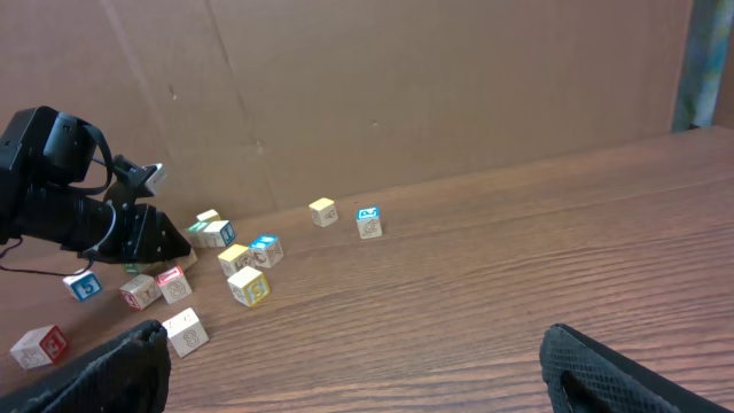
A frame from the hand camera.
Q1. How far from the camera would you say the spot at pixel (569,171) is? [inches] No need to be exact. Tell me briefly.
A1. Around 21 inches.

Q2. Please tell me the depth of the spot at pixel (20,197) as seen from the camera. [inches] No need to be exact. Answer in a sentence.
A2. It's roughly 14 inches from the lens.

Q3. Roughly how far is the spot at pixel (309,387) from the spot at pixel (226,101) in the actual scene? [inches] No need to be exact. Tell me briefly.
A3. About 17 inches.

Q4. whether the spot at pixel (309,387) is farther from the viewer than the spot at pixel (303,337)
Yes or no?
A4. No

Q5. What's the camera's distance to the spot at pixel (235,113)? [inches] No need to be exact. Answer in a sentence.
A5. The depth is 23 inches.

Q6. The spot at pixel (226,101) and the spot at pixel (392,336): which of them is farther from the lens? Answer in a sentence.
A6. The spot at pixel (226,101), it's more distant.

